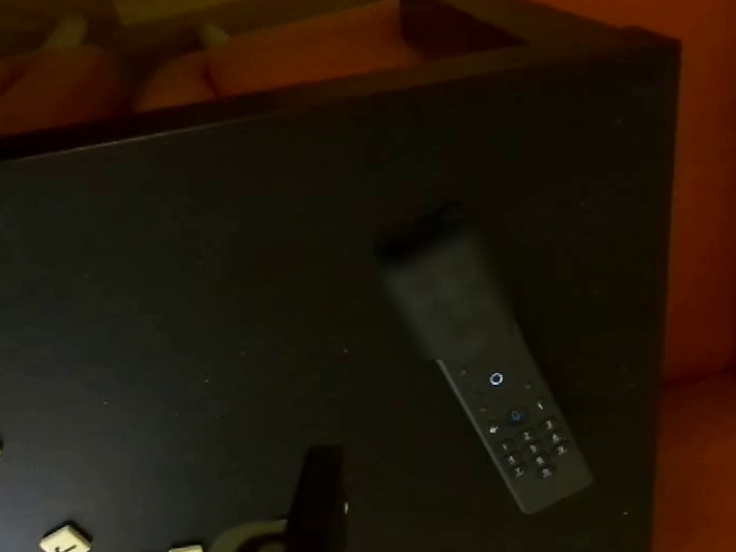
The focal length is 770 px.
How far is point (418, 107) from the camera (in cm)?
34.1
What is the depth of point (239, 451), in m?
0.422
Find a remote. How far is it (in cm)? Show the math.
Location: (527, 429)
Edges: (446, 381), (525, 342)
Size in the image = sqrt((525 - 446)^2 + (381 - 342)^2) = 88 px
True size ≈ 4.4 cm
Depth = focal length * true size / size in the image = 770 * 4.4 / 88 = 38.5 cm
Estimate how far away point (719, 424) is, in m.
1.005
